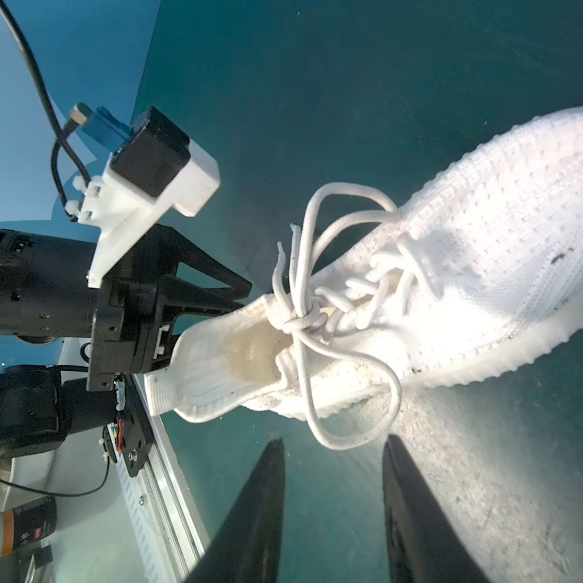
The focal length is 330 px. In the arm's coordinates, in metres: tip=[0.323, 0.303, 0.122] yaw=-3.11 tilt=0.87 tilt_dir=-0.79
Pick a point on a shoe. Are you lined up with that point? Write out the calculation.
Shoe: at (485, 270)
Spot straight below the gripper: (450, 387)
Offset right in the picture ≈ 0.029 m
Offset up in the picture ≈ 0.054 m
Picture right, in the arm's axes = (cos(yaw), sin(yaw)) = (cos(-3.11), sin(-3.11)) = (-1.000, -0.032)
Picture up, in the arm's axes = (-sin(yaw), cos(yaw)) = (0.032, -1.000)
Move = offset right × picture right + offset up × picture up = 0.029 × (-1.000, -0.032) + 0.054 × (0.032, -1.000) = (-0.027, -0.055) m
New position = tip + move = (0.323, 0.303) + (-0.027, -0.055) = (0.296, 0.248) m
Length of the move = √((-0.027)² + (-0.055)²) = 0.061 m
Lined up (within 0.02 m)? 0.061 ≥ 0.02, so no
